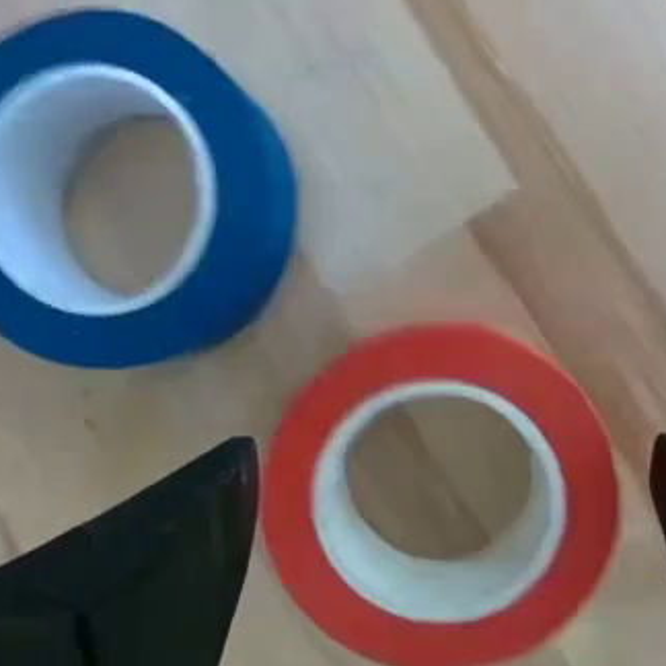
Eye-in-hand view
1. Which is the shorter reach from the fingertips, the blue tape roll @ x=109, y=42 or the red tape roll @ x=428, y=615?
the red tape roll
